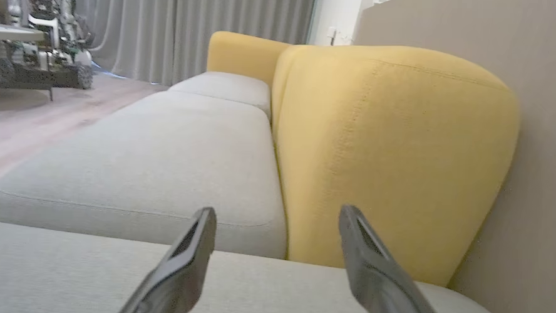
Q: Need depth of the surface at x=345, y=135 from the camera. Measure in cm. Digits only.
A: 47.6
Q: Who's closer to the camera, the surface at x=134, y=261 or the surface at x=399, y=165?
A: surface at x=134, y=261
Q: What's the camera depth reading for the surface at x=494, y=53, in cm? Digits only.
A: 61.4
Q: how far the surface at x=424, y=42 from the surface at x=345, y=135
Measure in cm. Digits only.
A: 60.8
